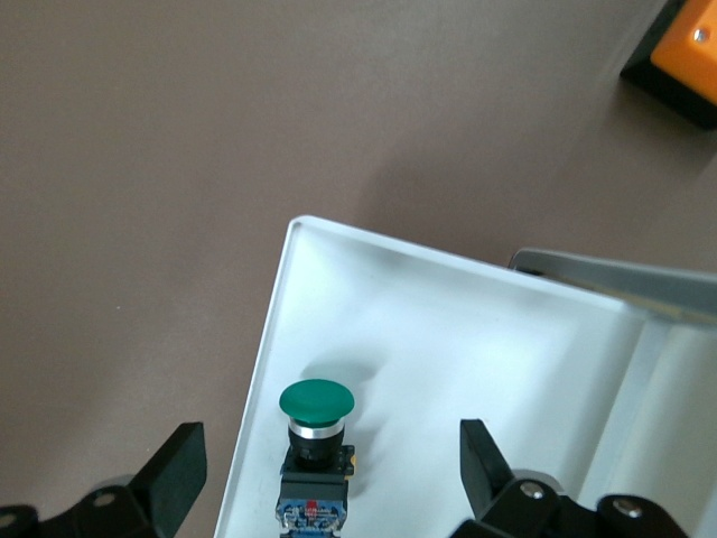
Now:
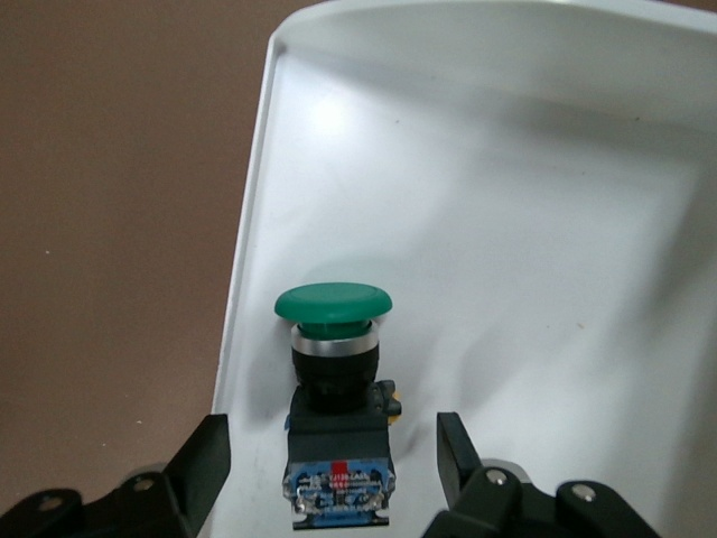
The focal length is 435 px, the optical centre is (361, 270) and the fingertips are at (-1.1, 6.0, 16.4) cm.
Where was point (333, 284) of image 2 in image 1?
[320, 382]
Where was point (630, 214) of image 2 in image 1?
[527, 349]
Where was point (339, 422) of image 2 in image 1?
[313, 477]
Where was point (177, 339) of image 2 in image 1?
[210, 379]
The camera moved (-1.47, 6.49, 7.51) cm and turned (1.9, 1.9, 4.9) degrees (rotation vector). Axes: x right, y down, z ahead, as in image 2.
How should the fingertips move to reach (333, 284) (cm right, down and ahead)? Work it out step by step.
Same point in image 1: (320, 382)
Lens distortion: small
Without the rotation = (320, 382) rotated by (-1.9, -1.9, -4.9) degrees = (315, 402)
Shift in y = 402 - 284 = 118 px
Pixels from centre = 402 - 270 = 132 px
Depth = (focal length · move down - pixels from centre · move ahead) / shift = (435 · 6.49 - 132 · 7.51) / 118 = (2823.15 - 991.32) / 118 = 1831.83 / 118 = 15.5 cm
Right of the camera = (x - centre x) · depth / focal length = (333 - 361) · 15.5 / 435 = -1.0 cm
Down from the camera = (y - centre y) · depth / focal length = (284 - 270) · 15.5 / 435 = 0.5 cm
Offset = (right, down, depth) - fingertips = (-1.0, 0.5, 15.5) - (-1.1, 6.0, 16.4) = (0.1, -5.5, -0.9) cm
Between the fingers? no
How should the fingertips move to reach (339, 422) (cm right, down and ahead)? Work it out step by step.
Same point in image 1: (313, 477)
Lens distortion: small
Without the rotation = (313, 477) rotated by (-1.9, -1.9, -4.9) degrees = (316, 500)
Shift in y = 500 - 422 = 78 px
Pixels from centre = 500 - 270 = 230 px
Depth = (focal length · move down - pixels from centre · move ahead) / shift = (435 · 6.49 - 230 · 7.51) / 78 = (2823.15 - 1727.3) / 78 = 1095.85 / 78 = 14.0 cm
Right of the camera = (x - centre x) · depth / focal length = (339 - 361) · 14.0 / 435 = -0.7 cm
Down from the camera = (y - centre y) · depth / focal length = (422 - 270) · 14.0 / 435 = 4.9 cm
Offset = (right, down, depth) - fingertips = (-0.7, 4.9, 14.0) - (-1.1, 6.0, 16.4) = (0.4, -1.1, -2.4) cm
Between the fingers? maybe
